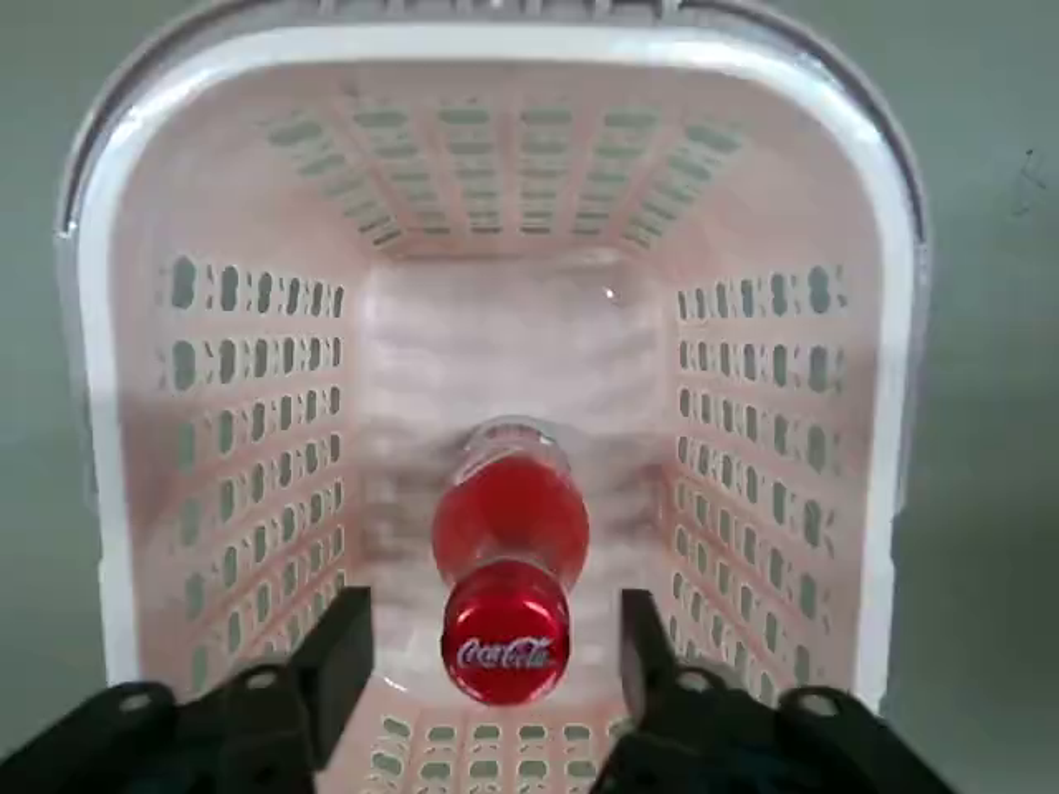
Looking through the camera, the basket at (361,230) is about 25.8 cm away.
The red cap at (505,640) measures 2.5 cm across.
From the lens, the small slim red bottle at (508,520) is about 16.9 cm away.
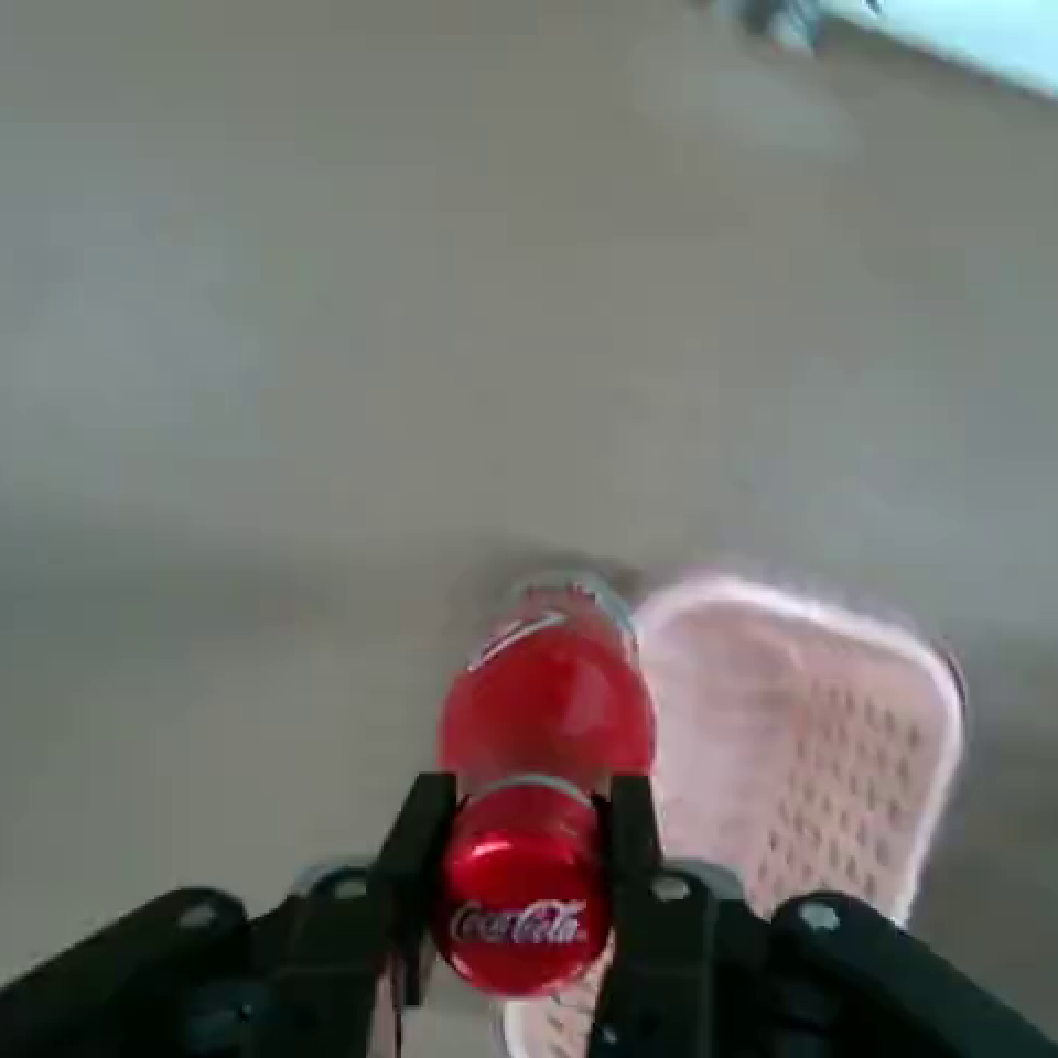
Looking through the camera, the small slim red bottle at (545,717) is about 16.6 cm away.
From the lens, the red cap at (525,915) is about 11.8 cm away.
